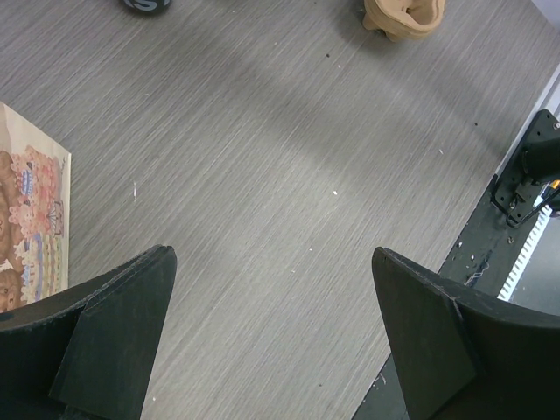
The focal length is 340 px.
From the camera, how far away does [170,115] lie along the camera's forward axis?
1.287 ft

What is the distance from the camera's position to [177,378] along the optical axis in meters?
0.37

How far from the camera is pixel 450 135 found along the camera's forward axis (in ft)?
1.68

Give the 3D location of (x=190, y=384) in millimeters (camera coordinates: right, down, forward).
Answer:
(-99, 189, 373)

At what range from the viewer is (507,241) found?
52.3 cm

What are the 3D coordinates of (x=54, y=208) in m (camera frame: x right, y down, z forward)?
(-0.206, -0.003, 0.309)

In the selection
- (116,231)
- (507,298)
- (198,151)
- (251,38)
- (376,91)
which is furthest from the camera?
(507,298)

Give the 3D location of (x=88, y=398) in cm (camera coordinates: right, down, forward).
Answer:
(-4.6, 4.5, 8.2)

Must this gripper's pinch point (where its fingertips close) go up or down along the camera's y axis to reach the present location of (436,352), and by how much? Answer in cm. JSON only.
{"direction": "down", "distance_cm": 2.0}

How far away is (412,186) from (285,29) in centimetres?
27.3

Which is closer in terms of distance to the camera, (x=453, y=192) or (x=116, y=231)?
(x=116, y=231)

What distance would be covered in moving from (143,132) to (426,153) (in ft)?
1.25

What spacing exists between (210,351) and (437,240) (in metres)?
0.34

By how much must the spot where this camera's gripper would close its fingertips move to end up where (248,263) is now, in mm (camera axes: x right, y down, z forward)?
(-34, 43, 255)

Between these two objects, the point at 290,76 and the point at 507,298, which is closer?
the point at 290,76

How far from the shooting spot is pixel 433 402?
93 millimetres

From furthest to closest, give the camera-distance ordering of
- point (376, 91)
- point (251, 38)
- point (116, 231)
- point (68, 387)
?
point (376, 91) > point (251, 38) > point (116, 231) > point (68, 387)

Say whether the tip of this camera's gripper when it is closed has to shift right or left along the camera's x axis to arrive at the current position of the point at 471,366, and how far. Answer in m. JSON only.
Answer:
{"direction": "right", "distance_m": 0.045}

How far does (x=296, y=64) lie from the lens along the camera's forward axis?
1.463ft

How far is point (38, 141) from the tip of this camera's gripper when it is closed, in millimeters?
246

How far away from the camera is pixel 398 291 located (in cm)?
11.9

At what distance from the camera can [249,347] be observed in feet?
1.30

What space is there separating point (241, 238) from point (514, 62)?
542 millimetres

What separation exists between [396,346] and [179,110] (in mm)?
357

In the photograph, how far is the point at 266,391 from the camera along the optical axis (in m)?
0.40

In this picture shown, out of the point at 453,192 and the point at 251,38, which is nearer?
the point at 251,38

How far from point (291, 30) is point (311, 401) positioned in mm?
469
